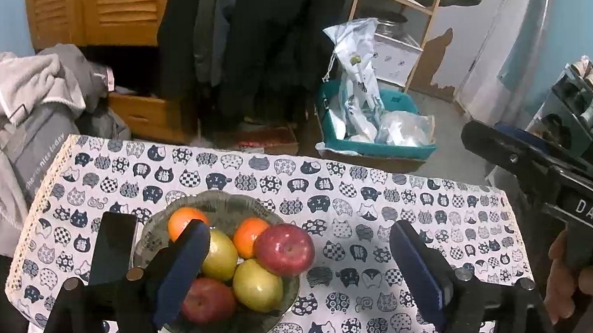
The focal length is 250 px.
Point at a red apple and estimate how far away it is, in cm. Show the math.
Position in the image: (284, 249)
Edges: (253, 249), (314, 249)
Size in pixels = 314 - 253 = 61 px
Real size: about 7.5 cm
Distance from the camera = focal length * real size / size in pixels = 250 * 7.5 / 61 = 30.7 cm
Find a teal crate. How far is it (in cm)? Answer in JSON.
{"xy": [395, 100], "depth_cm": 85.9}
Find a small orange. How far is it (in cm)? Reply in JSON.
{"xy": [253, 226], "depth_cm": 34.6}
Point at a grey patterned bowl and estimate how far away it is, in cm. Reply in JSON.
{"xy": [225, 209], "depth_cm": 42.1}
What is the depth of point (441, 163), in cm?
123.2
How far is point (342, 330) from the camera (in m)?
0.287
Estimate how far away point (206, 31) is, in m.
0.529
